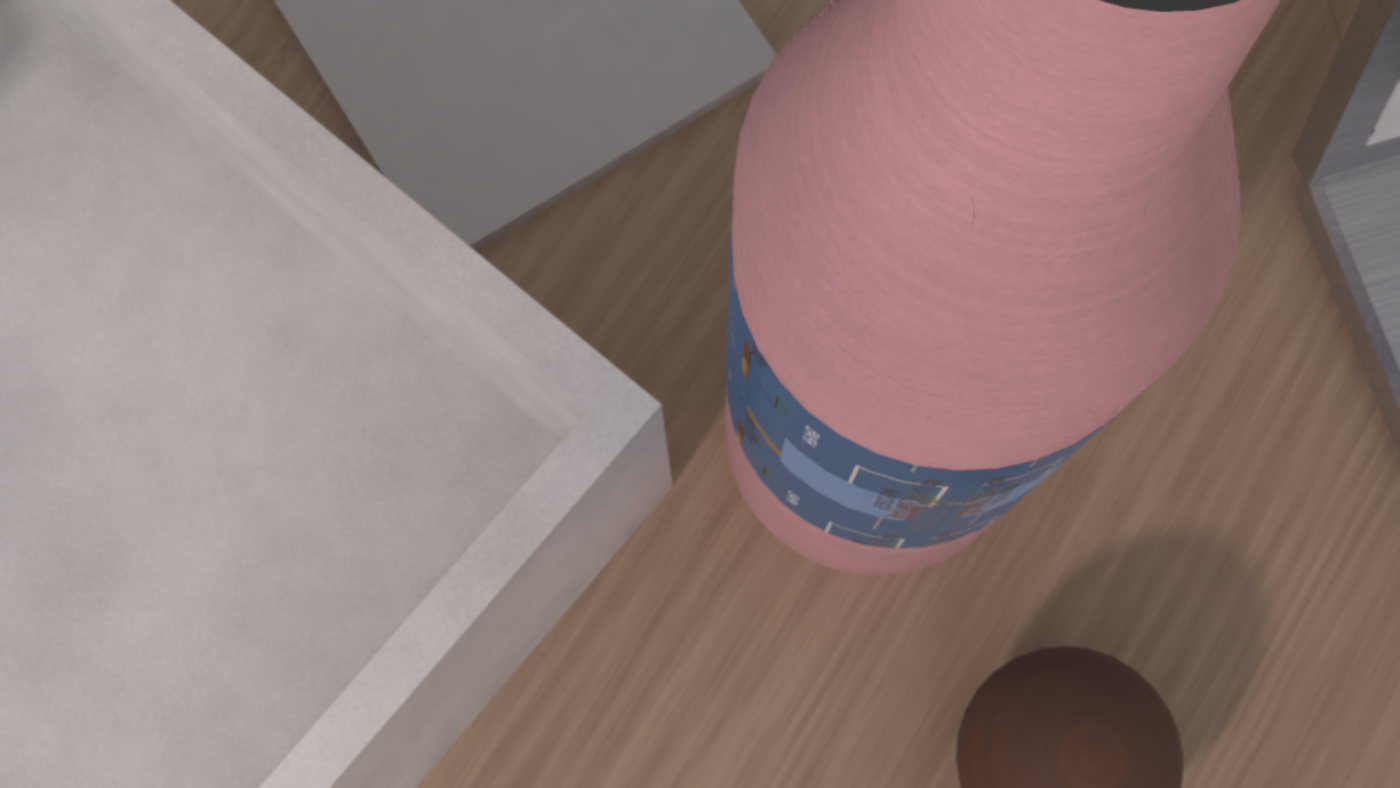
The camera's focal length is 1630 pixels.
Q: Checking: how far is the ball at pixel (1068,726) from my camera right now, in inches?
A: It's roughly 10.9 inches from the lens.
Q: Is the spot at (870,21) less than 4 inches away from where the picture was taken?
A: no
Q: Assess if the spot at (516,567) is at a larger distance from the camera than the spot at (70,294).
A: no
